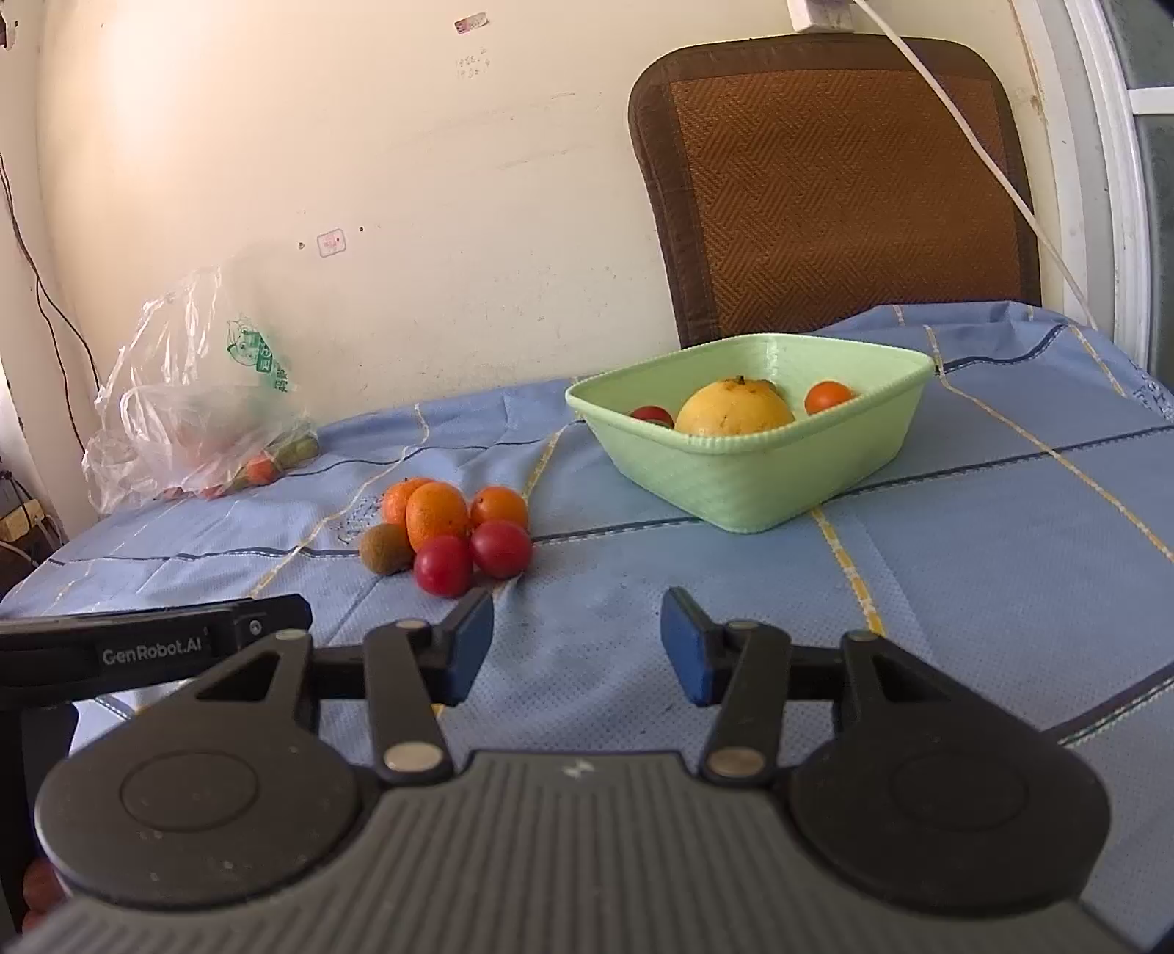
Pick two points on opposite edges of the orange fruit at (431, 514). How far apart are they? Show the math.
True size: about 3.2 cm
Edges: (406, 522), (465, 504)
Size in the image = sqrt((465 - 406)^2 + (522 - 504)^2) = 62 px
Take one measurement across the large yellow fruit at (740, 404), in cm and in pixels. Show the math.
True size: about 5.1 cm
Edges: (677, 415), (782, 398)
Size in the image = sqrt((782 - 677)^2 + (415 - 398)^2) = 106 px
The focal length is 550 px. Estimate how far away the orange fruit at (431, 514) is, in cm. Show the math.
Depth = focal length * true size / size in the image = 550 * 3.2 / 62 = 28.4 cm
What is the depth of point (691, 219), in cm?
42.1
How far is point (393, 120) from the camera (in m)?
0.431
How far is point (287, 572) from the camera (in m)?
0.302
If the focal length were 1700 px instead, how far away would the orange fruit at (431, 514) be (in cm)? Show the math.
Depth = focal length * true size / size in the image = 1700 * 3.2 / 62 = 87.7 cm
